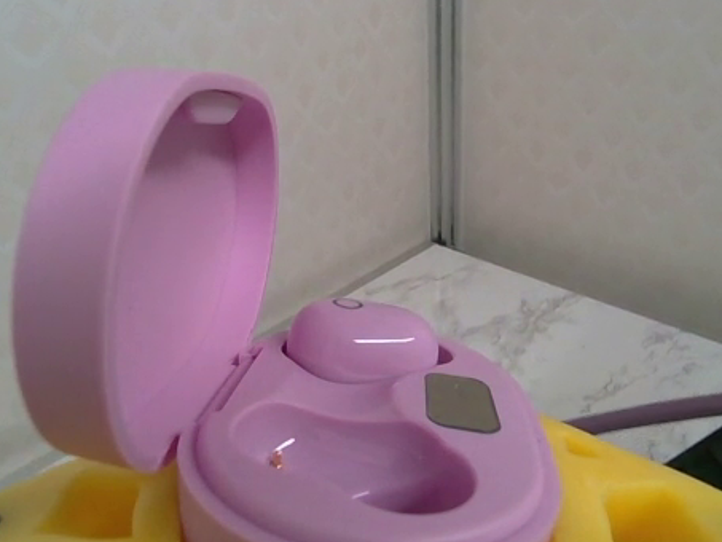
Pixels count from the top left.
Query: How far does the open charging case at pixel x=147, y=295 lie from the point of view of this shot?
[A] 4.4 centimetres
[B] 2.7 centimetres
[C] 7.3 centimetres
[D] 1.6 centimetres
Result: [C]
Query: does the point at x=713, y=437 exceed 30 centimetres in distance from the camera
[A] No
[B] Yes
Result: [A]
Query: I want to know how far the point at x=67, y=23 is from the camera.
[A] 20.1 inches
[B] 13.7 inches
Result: [A]
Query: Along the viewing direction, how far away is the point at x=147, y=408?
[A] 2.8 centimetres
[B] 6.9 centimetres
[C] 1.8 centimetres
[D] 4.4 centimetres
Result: [B]
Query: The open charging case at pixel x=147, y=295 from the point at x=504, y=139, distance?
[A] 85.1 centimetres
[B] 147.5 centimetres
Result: [A]
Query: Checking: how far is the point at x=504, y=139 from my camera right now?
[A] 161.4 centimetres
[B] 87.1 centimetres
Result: [B]
